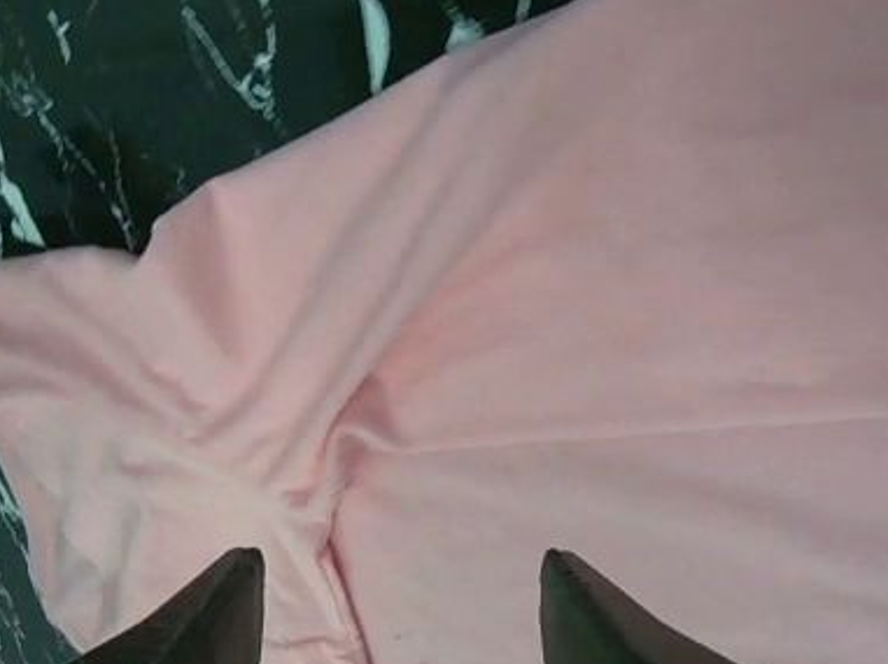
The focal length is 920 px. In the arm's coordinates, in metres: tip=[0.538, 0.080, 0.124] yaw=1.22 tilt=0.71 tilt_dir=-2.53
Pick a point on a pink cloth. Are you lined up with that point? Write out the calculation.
Pink cloth: pixel (723, 285)
Going straight down, the gripper lands at: (657, 355)
Error right in the picture ≈ 0.015 m
Error up in the picture ≈ 0.021 m
Picture right, in the arm's axes = (cos(yaw), sin(yaw)) = (cos(1.22), sin(1.22)) = (0.344, 0.939)
Picture up, in the arm's axes = (-sin(yaw), cos(yaw)) = (-0.939, 0.344)
Move = error right * picture right + error up * picture up = 0.015 * (0.344, 0.939) + 0.021 * (-0.939, 0.344) = (-0.015, 0.021) m
New position = tip + move = (0.538, 0.080) + (-0.015, 0.021) = (0.523, 0.101) m
Distance to move = sqrt((-0.015)^2 + 0.021^2) = 0.026 m
Lined up (within 0.02 m)? 0.026 >= 0.02, so no
